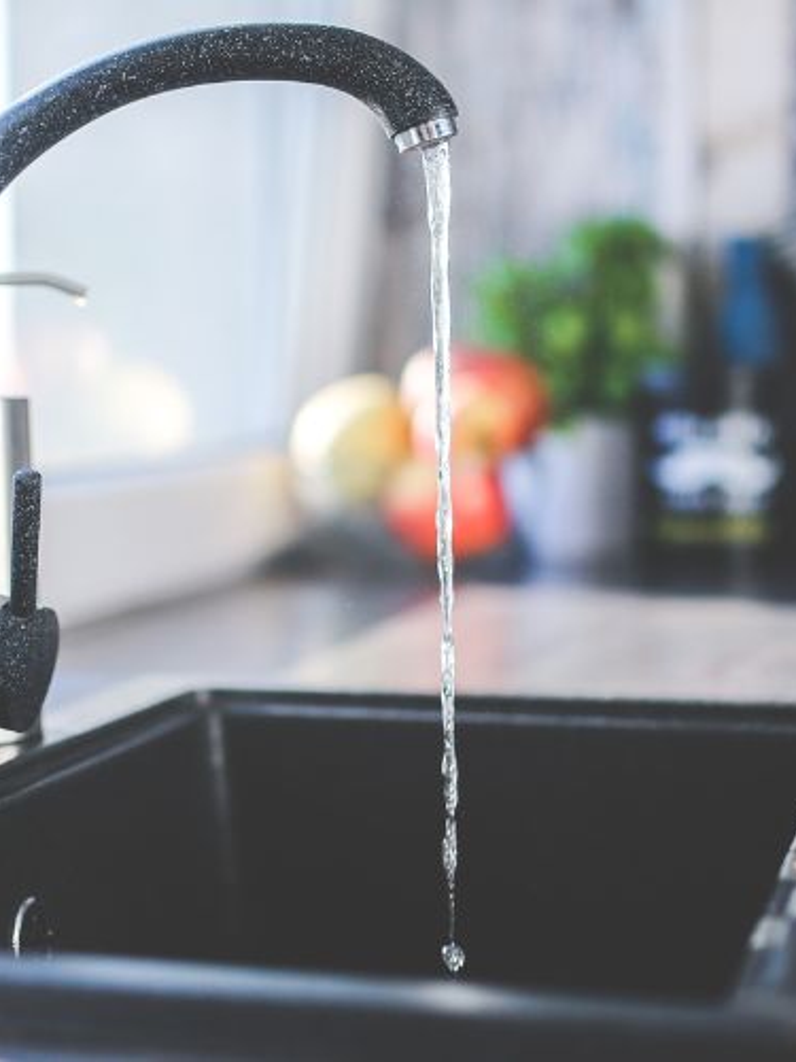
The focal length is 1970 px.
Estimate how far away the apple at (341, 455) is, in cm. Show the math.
Edges: (351, 375), (350, 515)
True size ≈ 14.4 cm
Apparent size = √((351 − 350)² + (515 − 375)²) = 140 px
Depth = focal length × true size ÷ apparent size = 1970 × 14.4 ÷ 140 = 202.6 cm
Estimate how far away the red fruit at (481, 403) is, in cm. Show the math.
Edges: (400, 401), (547, 401)
True size ≈ 15.0 cm
Apparent size = 547 − 400 = 147 px
Depth = focal length × true size ÷ apparent size = 1970 × 15.0 ÷ 147 = 201.0 cm
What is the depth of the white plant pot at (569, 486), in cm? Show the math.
Edges: (569, 423), (569, 571)
True size ≈ 15.1 cm
Apparent size = 571 − 423 = 148 px
Depth = focal length × true size ÷ apparent size = 1970 × 15.1 ÷ 148 = 201.0 cm
